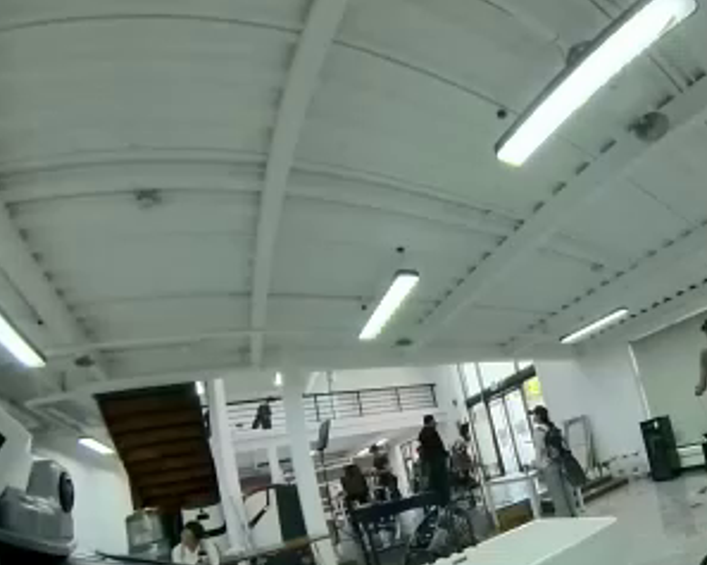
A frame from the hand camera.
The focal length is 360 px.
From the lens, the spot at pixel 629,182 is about 2.5m away.
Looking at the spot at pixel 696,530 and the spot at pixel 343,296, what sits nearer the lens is the spot at pixel 696,530.
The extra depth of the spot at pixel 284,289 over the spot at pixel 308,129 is 1.4m.
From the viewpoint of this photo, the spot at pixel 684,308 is 3.8m away.
